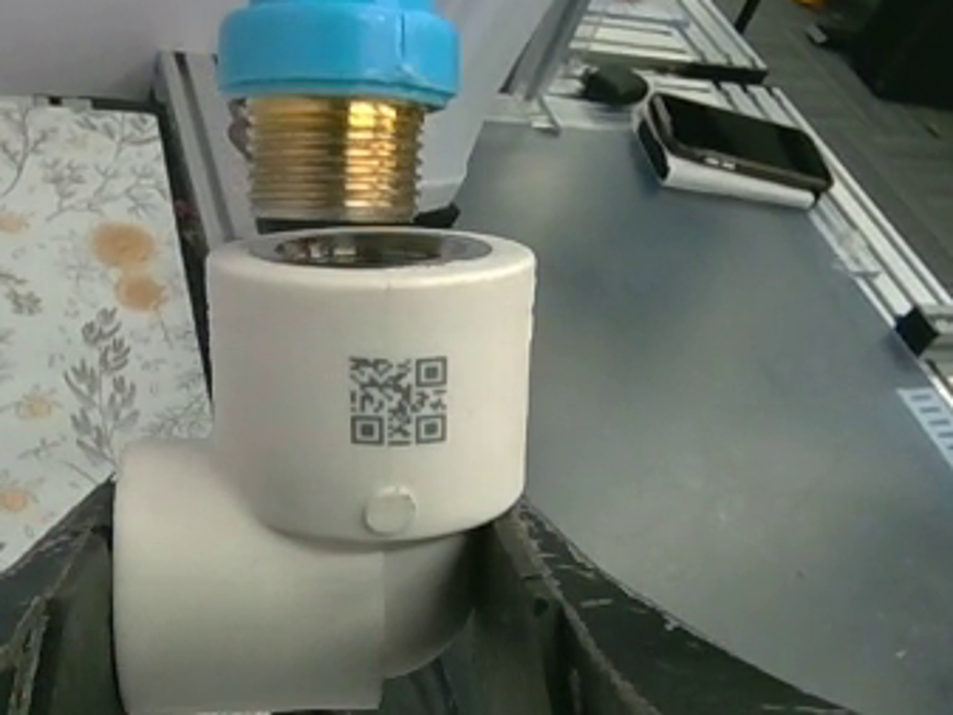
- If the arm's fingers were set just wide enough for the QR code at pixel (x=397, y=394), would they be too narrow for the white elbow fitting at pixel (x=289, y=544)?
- yes
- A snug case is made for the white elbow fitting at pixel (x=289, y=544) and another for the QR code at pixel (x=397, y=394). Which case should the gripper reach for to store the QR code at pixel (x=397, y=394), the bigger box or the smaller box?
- the smaller box
